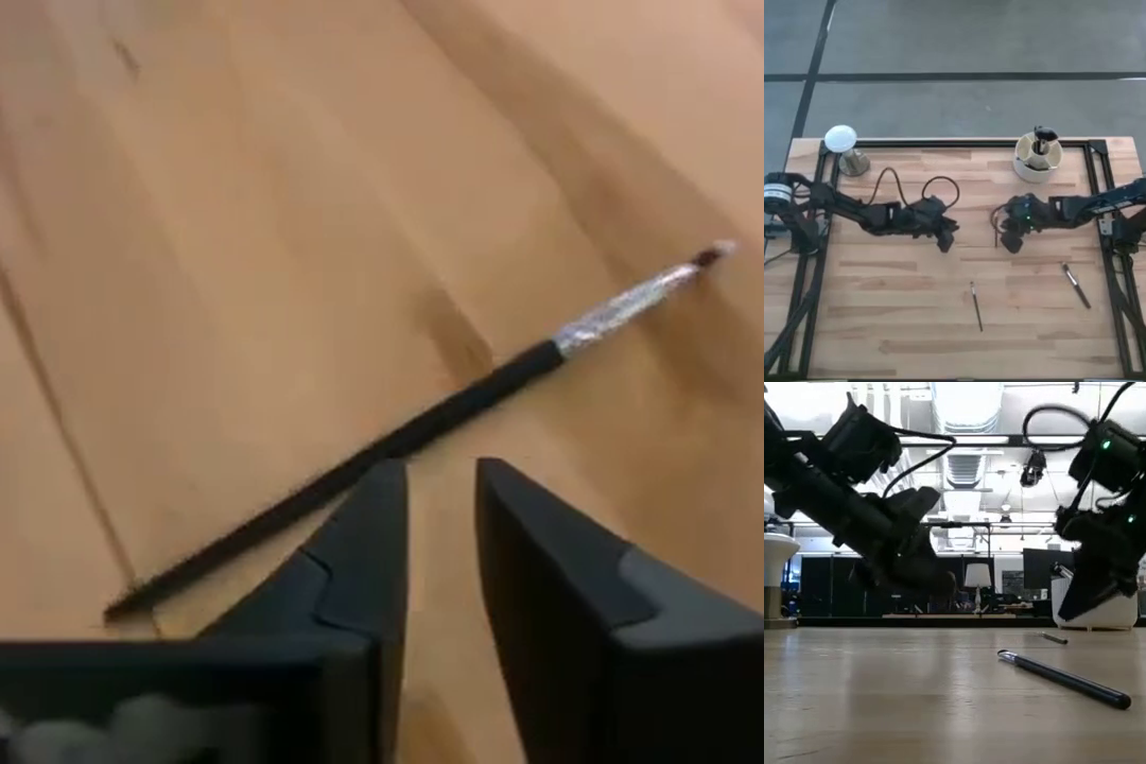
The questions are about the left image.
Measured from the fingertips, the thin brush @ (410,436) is 3.0 centimeters away.
